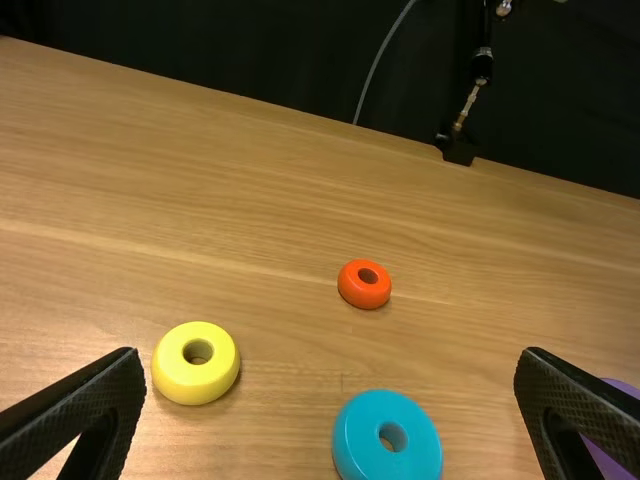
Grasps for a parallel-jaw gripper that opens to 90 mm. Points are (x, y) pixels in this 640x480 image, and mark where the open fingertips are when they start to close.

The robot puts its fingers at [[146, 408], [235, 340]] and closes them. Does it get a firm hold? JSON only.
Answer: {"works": true}

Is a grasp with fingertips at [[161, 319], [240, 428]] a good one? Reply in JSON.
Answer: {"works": true}

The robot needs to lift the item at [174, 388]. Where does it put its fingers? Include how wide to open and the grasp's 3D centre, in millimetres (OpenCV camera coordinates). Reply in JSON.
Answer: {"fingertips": [[132, 369], [255, 372]], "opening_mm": 69, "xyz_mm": [-74, 78, 227]}

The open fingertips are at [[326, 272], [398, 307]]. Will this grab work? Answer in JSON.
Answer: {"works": true}

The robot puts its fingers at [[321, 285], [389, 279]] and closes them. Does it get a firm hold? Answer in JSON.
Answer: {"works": true}

